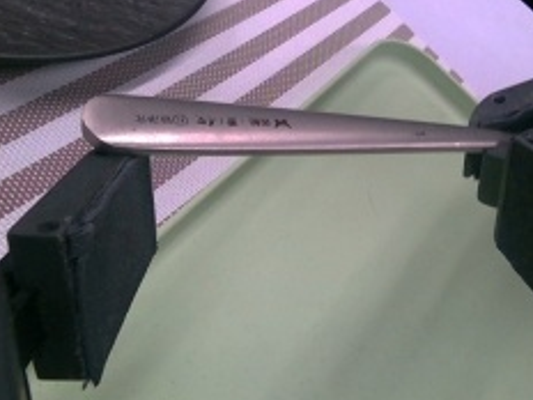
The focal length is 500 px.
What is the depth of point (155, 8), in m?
0.216
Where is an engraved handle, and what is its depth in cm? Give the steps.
Location: (249, 129)
Edges: (80, 119), (477, 151)
Size in pixels = √((477 − 80)² + (151 − 119)²) = 398 px
True size ≈ 7.7 cm
Depth = focal length × true size / size in pixels = 500 × 7.7 / 398 = 9.7 cm
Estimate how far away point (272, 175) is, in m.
0.218
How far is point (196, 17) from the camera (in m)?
0.253
